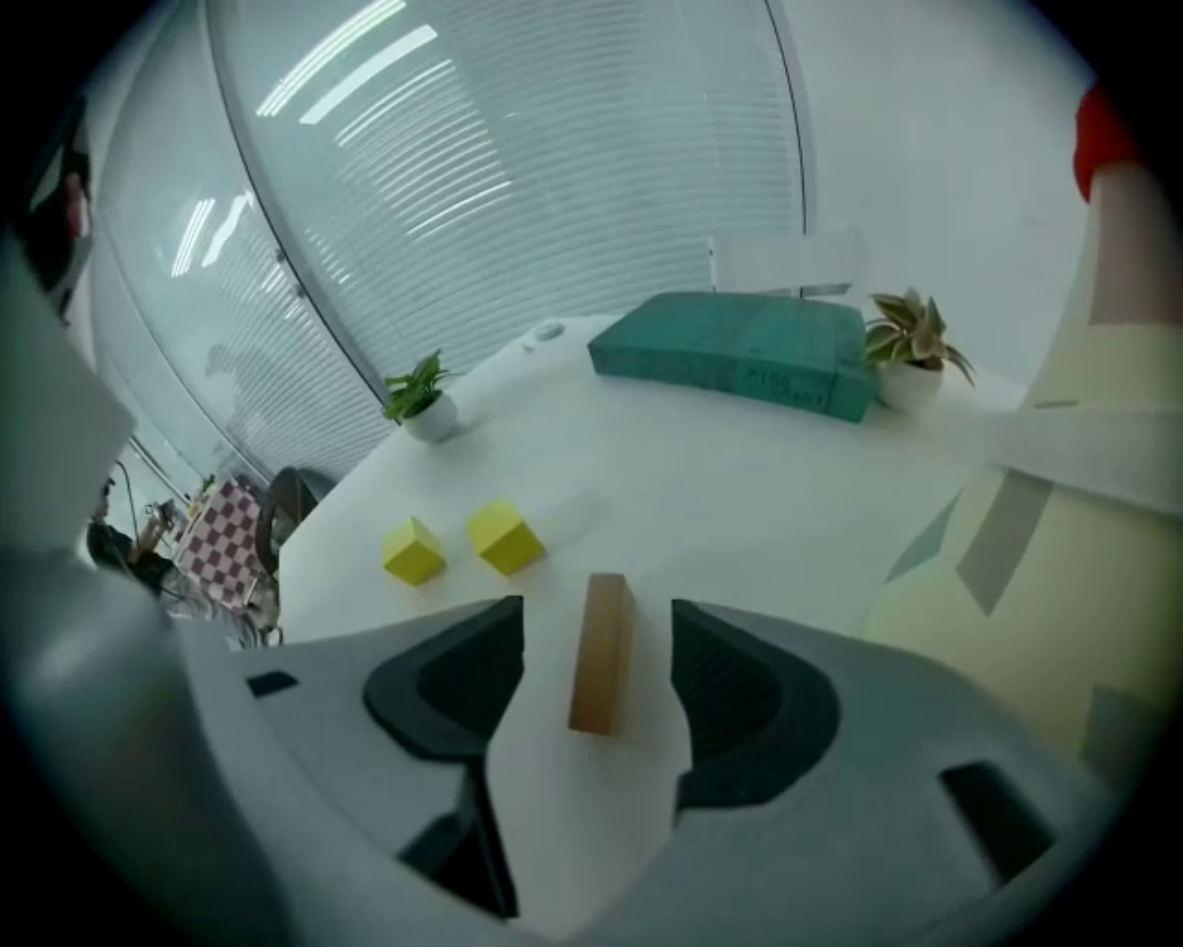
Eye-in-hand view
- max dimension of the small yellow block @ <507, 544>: 1.6 inches.
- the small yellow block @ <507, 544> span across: 1.1 inches.
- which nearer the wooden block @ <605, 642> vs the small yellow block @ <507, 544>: The wooden block.
